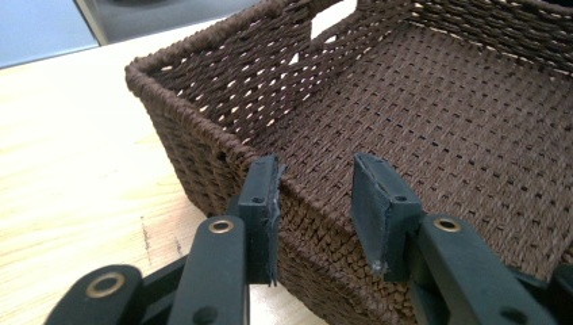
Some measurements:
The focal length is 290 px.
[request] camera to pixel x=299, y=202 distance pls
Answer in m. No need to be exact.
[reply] It's 0.10 metres away.
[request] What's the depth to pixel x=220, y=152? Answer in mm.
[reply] Maybe 133 millimetres.
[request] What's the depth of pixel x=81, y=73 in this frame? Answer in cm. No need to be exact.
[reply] I'd estimate 33 centimetres.
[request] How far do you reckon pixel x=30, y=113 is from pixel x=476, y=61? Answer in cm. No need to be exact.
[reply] Somewhere around 48 centimetres.
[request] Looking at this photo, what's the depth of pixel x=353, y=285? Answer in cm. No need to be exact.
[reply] About 11 centimetres.
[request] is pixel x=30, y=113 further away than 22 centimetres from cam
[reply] Yes.
